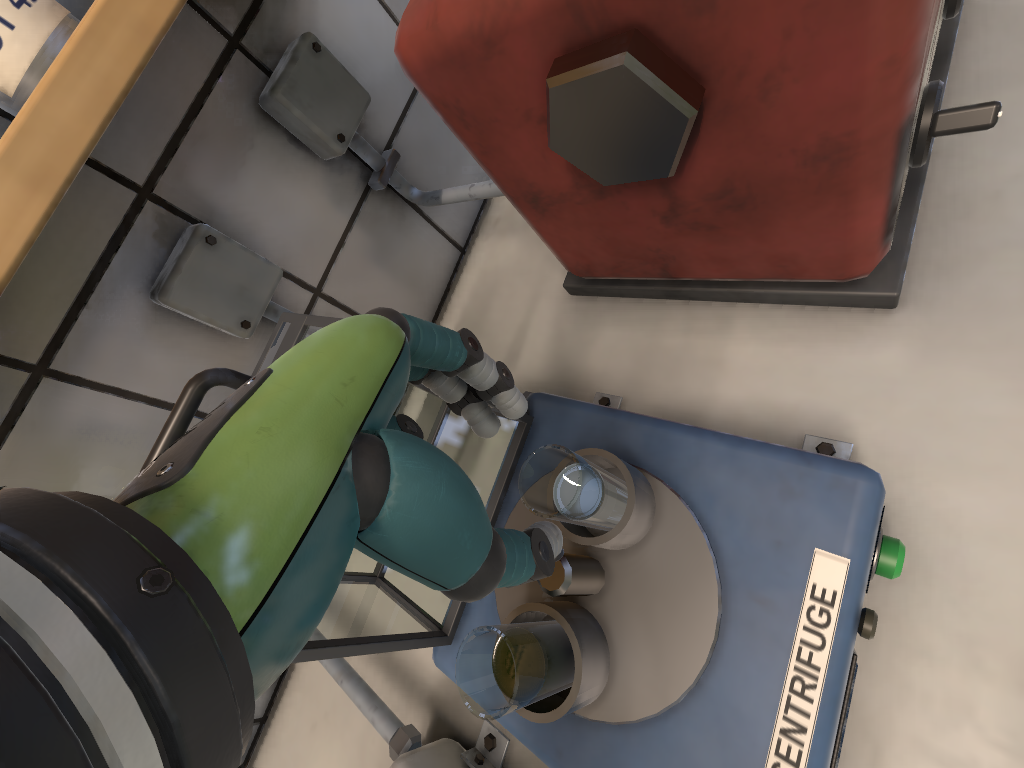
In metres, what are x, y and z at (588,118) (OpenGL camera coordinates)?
(0.036, 0.127, -0.207)

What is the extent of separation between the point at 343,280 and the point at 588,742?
1.457ft

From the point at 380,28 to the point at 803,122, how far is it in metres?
0.451

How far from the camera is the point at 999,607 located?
22.0 cm

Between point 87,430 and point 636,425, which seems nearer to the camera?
point 636,425

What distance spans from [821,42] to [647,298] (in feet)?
0.793

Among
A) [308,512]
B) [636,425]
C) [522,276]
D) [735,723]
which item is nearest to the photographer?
[308,512]

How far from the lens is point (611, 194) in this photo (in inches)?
11.10

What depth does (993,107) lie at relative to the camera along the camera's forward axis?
0.199 m

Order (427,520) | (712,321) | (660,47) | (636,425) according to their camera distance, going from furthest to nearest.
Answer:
(712,321) > (636,425) > (660,47) > (427,520)

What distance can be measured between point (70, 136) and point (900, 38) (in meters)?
0.325

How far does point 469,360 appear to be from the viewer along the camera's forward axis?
0.177 metres

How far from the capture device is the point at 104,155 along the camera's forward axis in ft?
1.034

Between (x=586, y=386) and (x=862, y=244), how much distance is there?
0.219 metres

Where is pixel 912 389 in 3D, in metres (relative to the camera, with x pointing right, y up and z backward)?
(0.250, -0.003, -0.271)

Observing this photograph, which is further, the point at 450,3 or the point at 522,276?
the point at 522,276

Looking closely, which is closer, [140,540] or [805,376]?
[140,540]

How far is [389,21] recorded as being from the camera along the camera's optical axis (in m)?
0.458

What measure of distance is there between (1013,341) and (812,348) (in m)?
0.096

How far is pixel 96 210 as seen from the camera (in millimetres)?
317

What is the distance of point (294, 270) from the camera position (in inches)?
16.82

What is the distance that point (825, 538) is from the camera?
0.700ft

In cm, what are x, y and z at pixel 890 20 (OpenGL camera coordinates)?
(13.2, 12.7, -15.2)
